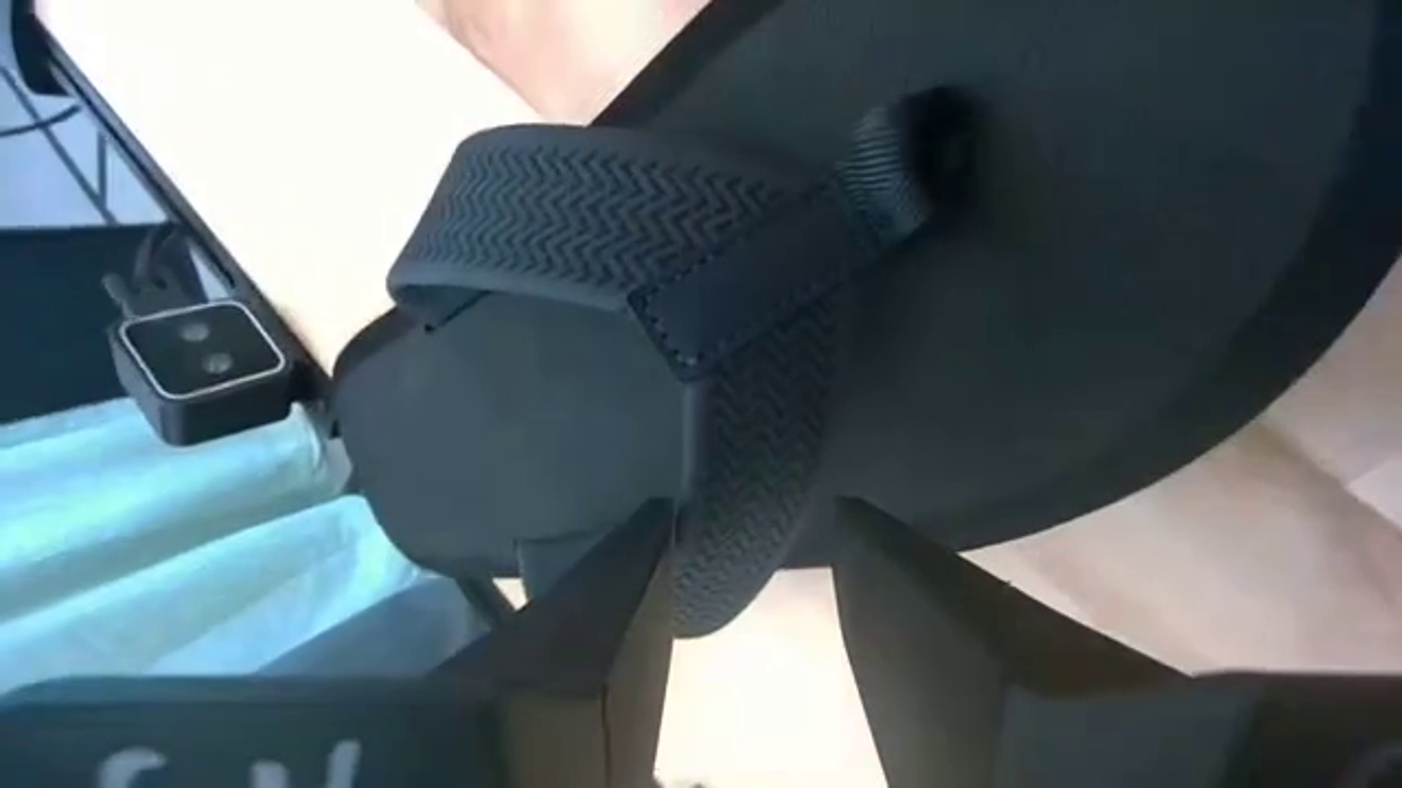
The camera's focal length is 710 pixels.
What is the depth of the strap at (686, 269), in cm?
11.5
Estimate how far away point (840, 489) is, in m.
0.14
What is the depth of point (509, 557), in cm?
20.4
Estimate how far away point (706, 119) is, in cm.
12.9
